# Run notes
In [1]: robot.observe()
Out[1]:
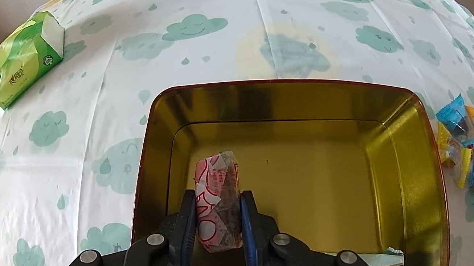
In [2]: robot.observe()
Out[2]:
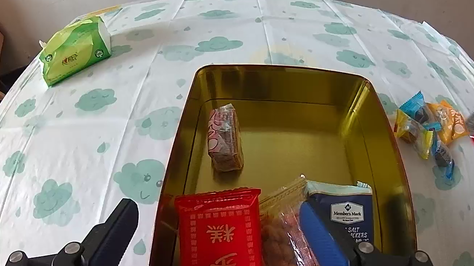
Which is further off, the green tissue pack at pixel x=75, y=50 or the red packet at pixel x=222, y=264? The green tissue pack
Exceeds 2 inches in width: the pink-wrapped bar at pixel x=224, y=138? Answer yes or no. No
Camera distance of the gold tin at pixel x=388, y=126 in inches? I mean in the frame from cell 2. 5.9 inches
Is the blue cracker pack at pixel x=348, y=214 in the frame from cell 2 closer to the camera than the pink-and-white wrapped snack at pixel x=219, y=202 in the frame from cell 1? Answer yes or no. No
